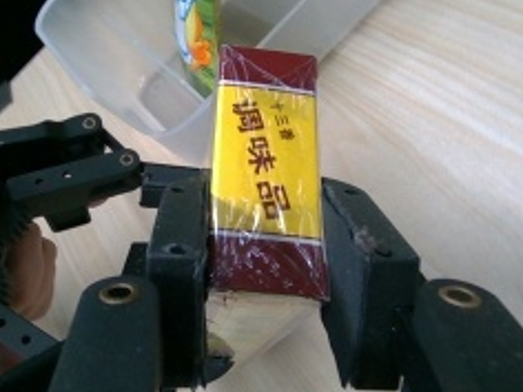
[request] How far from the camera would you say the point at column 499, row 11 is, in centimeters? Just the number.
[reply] 25.3
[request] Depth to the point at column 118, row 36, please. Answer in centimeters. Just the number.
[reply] 33.5
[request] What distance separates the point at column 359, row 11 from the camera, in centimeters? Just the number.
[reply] 27.9
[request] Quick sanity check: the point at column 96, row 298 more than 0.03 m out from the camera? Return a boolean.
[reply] true
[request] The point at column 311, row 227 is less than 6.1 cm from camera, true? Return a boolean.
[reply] false
